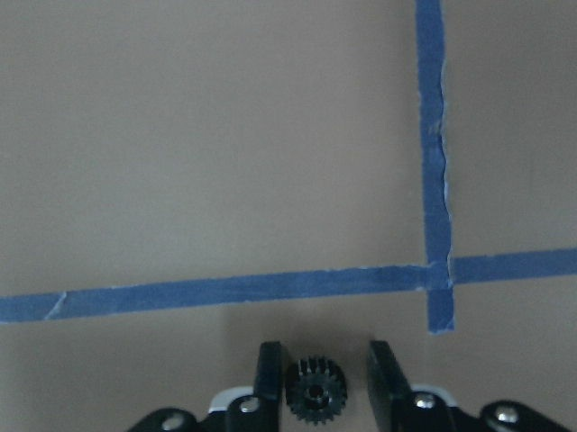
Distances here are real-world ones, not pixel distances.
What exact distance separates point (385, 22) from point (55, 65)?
0.115 m

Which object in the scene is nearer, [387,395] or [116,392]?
[387,395]

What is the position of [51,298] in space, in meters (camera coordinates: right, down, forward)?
(-0.087, 0.029, 0.152)

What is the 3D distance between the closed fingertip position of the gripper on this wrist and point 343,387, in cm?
1.4

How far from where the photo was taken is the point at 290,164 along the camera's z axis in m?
0.149

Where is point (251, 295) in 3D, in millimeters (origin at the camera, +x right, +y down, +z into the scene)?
(-15, 29, 153)

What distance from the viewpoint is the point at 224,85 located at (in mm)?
146

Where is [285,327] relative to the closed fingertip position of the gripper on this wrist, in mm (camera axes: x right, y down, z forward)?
(-14, -17, -6)

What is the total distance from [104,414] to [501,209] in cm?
16.6

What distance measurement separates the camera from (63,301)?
0.152 m

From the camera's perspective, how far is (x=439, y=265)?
15.3 cm

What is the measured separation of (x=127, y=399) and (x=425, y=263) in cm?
12.1

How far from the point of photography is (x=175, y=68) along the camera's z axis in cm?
14.5

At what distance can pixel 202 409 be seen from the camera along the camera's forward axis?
0.515 feet

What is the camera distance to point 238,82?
146 mm

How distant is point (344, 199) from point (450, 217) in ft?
0.128

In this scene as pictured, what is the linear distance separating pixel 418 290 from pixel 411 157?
0.159ft

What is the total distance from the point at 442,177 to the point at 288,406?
0.097 m

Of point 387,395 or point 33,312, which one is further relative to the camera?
point 33,312

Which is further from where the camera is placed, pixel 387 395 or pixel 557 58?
pixel 557 58

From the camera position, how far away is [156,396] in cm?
15.6

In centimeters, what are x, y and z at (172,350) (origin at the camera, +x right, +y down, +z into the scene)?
(-4.4, 4.9, 15.5)

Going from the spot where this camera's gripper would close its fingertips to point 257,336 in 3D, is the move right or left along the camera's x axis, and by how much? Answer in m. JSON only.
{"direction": "left", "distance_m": 0.025}

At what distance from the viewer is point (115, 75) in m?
0.145
